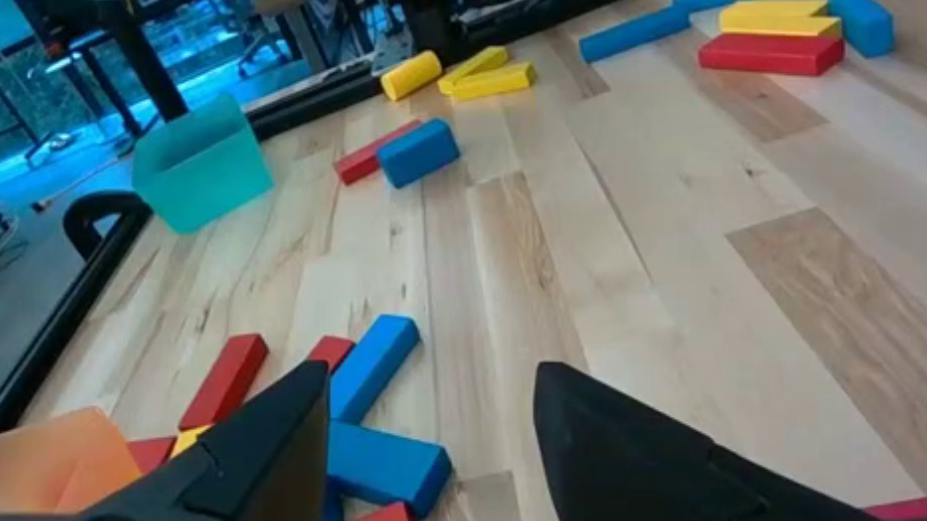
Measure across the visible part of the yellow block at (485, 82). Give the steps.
Physical size ≈ 7.8 cm
Opposite edges: (455, 89), (533, 73)
Size in the image = √((533 − 455)² + (89 − 73)²) = 80 px
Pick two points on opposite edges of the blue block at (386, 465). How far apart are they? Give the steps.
Physical size ≈ 3.0 cm
Opposite edges: (378, 502), (393, 436)
Size in the image = √((393 − 378)² + (502 − 436)²) = 68 px
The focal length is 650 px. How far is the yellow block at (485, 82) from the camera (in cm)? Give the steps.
Depth = focal length × physical size / size in the image = 650 × 7.8 / 80 = 63.4 cm
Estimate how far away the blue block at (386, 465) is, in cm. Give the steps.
Depth = focal length × physical size / size in the image = 650 × 3.0 / 68 = 28.7 cm
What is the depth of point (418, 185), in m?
0.527
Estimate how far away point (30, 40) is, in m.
3.850
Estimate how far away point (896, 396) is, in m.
0.233
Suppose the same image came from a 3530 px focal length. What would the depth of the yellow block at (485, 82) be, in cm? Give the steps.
Depth = focal length × physical size / size in the image = 3530 × 7.8 / 80 = 344.2 cm
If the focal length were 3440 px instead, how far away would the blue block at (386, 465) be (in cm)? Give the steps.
Depth = focal length × physical size / size in the image = 3440 × 3.0 / 68 = 151.8 cm
